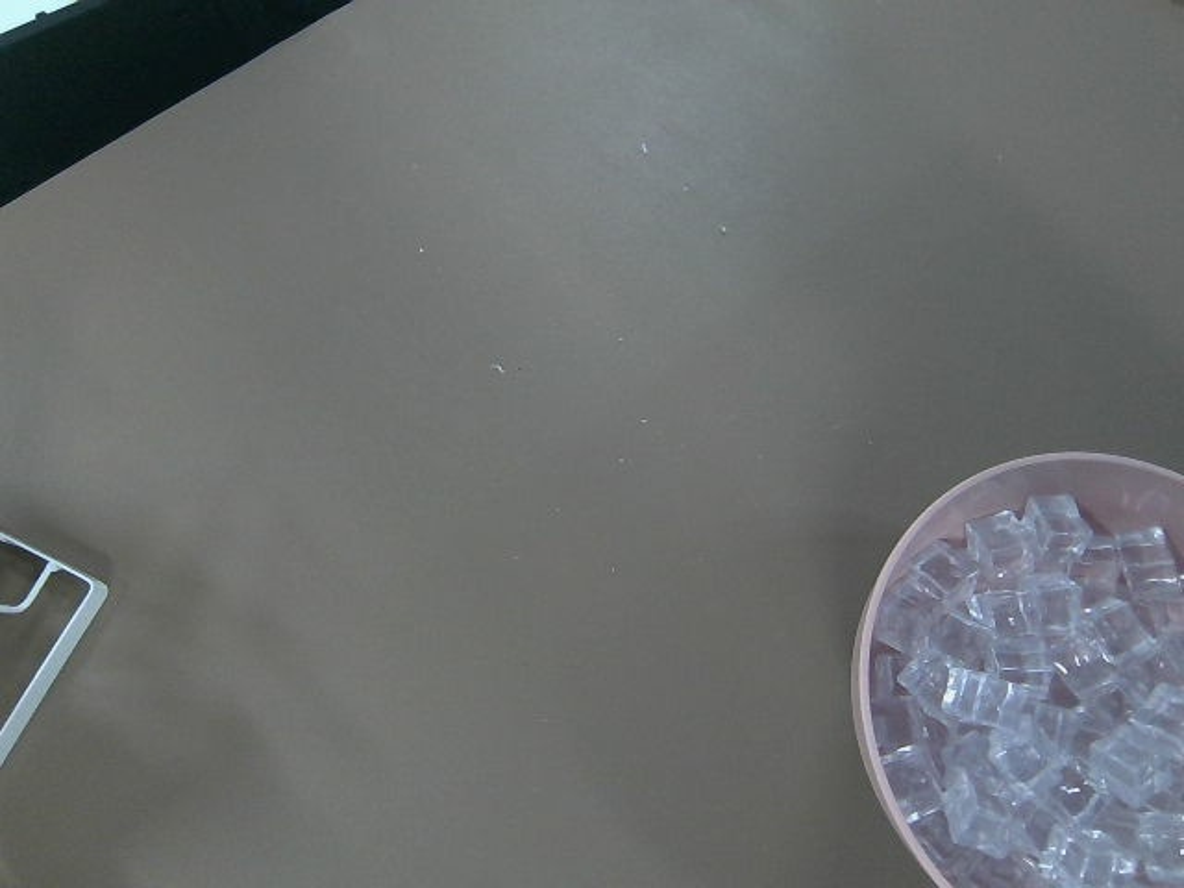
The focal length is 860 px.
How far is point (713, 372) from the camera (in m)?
0.469
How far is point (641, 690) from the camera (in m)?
0.415
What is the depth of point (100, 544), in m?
0.436
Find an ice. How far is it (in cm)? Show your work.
Position in the image: (1001, 541)
Opposite edges: (988, 516), (1019, 577)
Size in pixels = √((1019 - 988)² + (577 - 516)²) = 68 px
Real size ≈ 3.0 cm
Depth = focal length · real size / size in pixels = 860 · 3.0 / 68 = 37.9 cm
